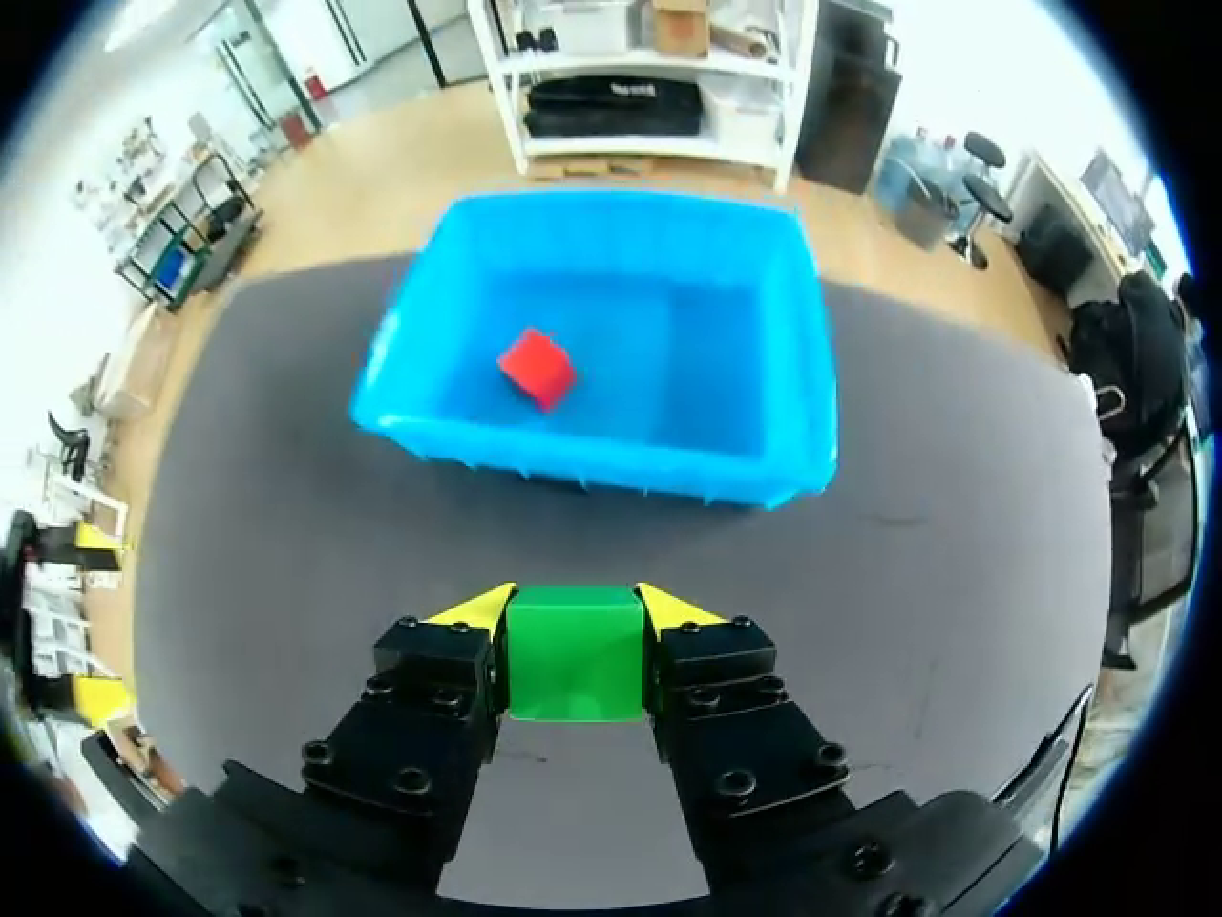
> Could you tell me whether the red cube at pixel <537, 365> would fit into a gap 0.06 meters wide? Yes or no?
yes
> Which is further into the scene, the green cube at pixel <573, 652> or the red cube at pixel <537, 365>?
the red cube
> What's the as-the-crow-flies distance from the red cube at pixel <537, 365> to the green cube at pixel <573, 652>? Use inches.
approximately 6.4 inches
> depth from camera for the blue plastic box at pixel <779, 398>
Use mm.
approximately 205 millimeters
